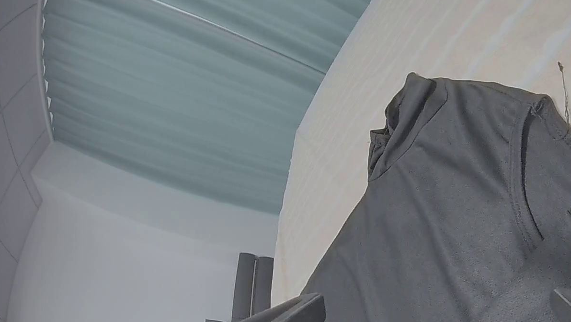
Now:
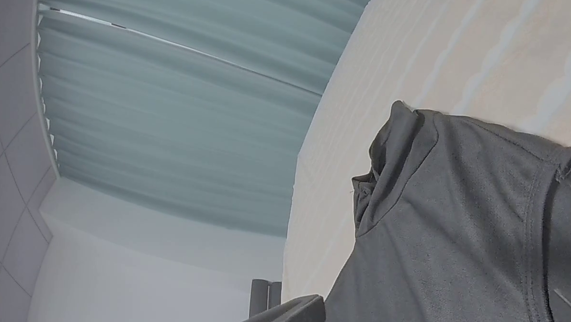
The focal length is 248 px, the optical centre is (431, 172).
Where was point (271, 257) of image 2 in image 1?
[260, 231]
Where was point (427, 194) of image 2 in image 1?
[437, 137]
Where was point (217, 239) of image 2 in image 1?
[207, 211]
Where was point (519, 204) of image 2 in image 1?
[506, 131]
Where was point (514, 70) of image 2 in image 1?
[508, 49]
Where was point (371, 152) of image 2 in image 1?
[387, 113]
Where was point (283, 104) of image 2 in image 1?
[285, 80]
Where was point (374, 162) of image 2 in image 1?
[389, 120]
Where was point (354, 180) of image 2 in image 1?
[372, 133]
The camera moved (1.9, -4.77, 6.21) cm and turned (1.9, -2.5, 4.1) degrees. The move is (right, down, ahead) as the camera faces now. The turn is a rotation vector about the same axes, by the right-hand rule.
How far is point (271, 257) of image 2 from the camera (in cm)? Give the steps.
Same point in image 1: (260, 231)
Lens distortion: too large to triangulate
Depth ~ 207.6 cm
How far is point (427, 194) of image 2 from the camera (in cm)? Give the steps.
Same point in image 1: (437, 137)
Lens distortion: small
With the camera's turn undone = (437, 137) rotated by (-1.9, 2.5, -4.1) degrees = (446, 145)
Disparity in y = 145 - 194 = -49 px
Pixels from centre = 145 - 172 = -27 px
Depth = (focal length * move down - pixels from centre * move ahead) / disparity = (248 * (-4.77) - (-27) * 6.21) / (-49) = (-1182.96 - (-167.67)) / (-49) = -1015.29 / (-49) = 20.7 cm
